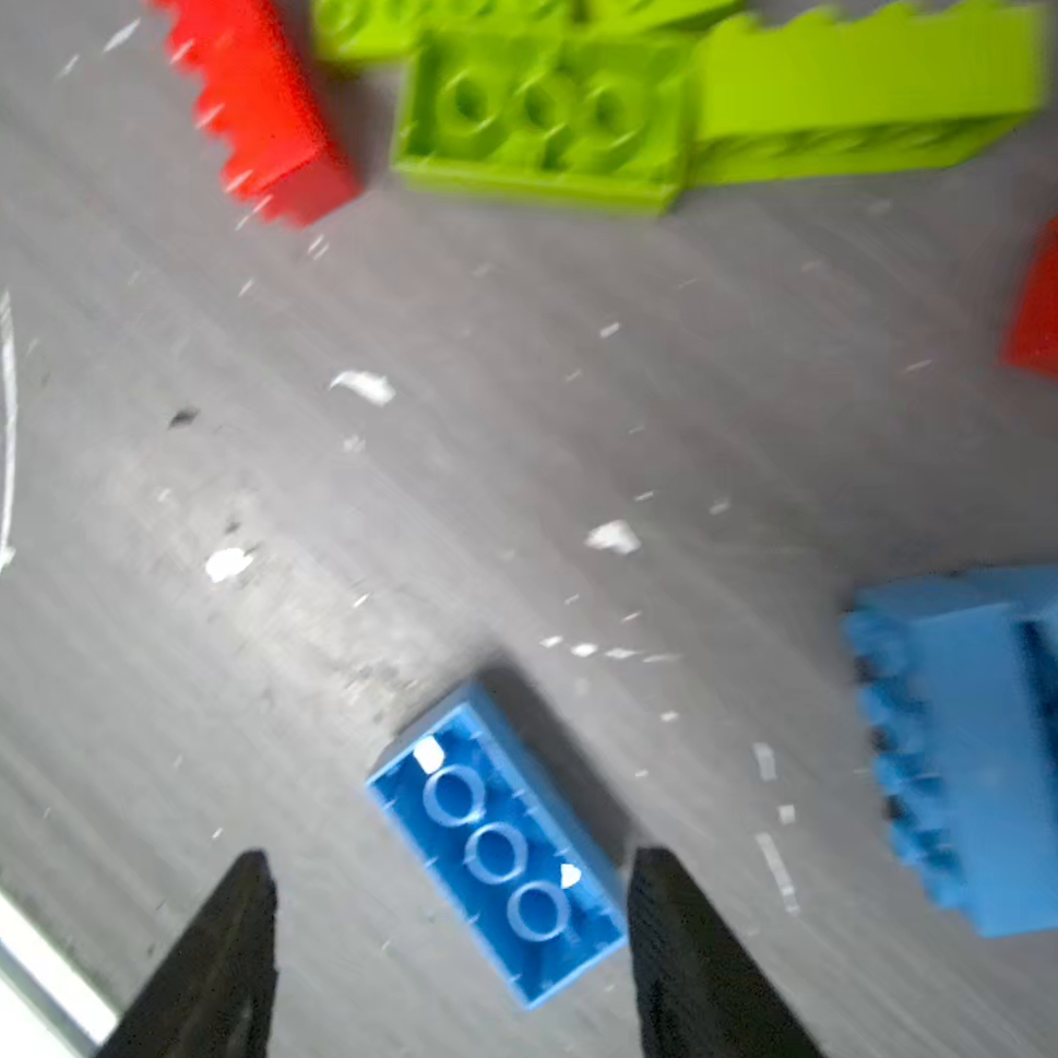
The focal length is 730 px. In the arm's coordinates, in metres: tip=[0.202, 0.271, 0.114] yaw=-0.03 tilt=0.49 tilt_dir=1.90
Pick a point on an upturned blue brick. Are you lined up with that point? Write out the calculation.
Upturned blue brick: pixel (500, 850)
Going straight down, the gripper lands at: (525, 667)
Gap right in the image ≈ -0.005 m
Gap up in the image ≈ -0.037 m
Image right, in the arm's axes = (cos(yaw), sin(yaw)) = (cos(-0.03), sin(-0.03)) = (1.000, -0.030)
Image up, in the arm's axes = (-sin(yaw), cos(yaw)) = (0.030, 1.000)
Move = gap right * image right + gap up * image up = -0.005 * (1.000, -0.030) + (-0.037) * (0.030, 1.000) = (-0.006, -0.037) m
New position = tip + move = (0.202, 0.271) + (-0.006, -0.037) = (0.196, 0.234) m
Distance to move = sqrt((-0.006)^2 + (-0.037)^2) = 0.037 m
Lined up (within 0.02 m)? 0.037 >= 0.02, so no
